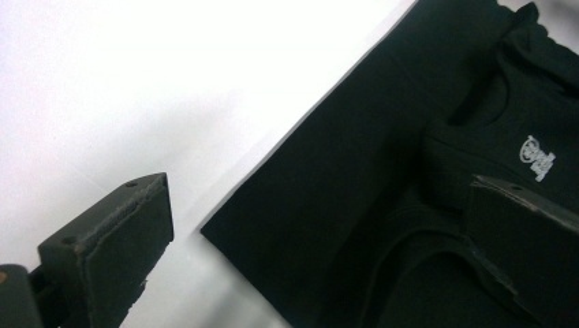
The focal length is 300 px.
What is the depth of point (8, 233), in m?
0.131
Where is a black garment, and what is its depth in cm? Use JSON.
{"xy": [343, 167], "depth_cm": 17.9}
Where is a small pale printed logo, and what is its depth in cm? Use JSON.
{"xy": [533, 155], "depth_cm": 20.3}
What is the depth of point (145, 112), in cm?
17.0
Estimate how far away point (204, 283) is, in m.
0.140
